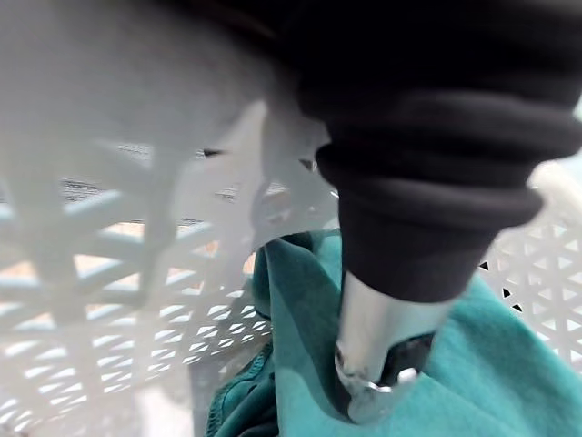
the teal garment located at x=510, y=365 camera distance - 11 cm
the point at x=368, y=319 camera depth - 7 cm
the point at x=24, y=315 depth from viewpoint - 7 cm
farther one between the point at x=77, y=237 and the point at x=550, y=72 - the point at x=77, y=237
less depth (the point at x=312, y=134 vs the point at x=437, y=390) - the point at x=312, y=134
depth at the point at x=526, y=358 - 11 cm
